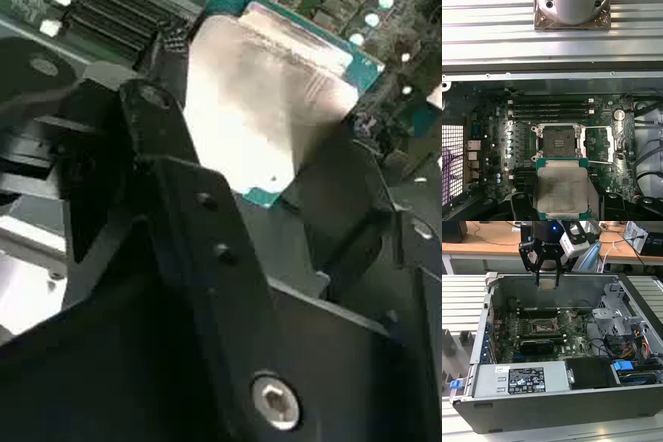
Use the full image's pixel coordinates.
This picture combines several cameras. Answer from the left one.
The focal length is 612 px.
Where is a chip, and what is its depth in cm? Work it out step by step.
Location: (264, 100)
Edge pixels: (188, 52), (320, 135)
Apparent size = √((320 − 188)² + (135 − 52)²) = 156 px
Actual size ≈ 3.9 cm
Distance = focal length × actual size / apparent size = 612 × 3.9 / 156 = 15.3 cm
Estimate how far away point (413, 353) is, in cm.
8.4
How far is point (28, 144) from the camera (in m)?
0.103
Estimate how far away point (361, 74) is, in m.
0.150
